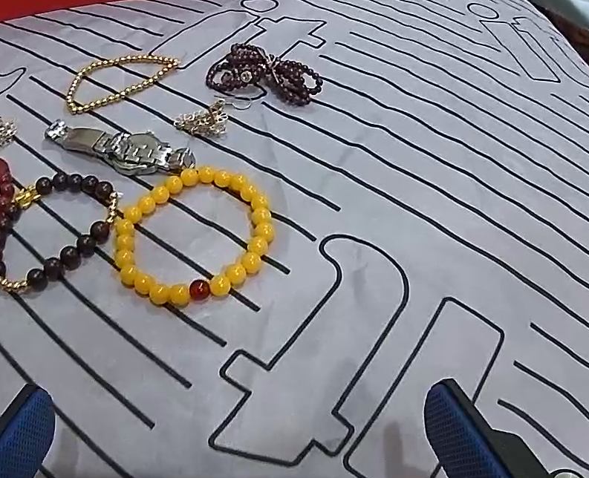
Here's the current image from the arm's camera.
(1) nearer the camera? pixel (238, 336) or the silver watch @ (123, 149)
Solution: pixel (238, 336)
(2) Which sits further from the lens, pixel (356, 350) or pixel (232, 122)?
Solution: pixel (232, 122)
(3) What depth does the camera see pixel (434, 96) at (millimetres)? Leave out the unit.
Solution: 237
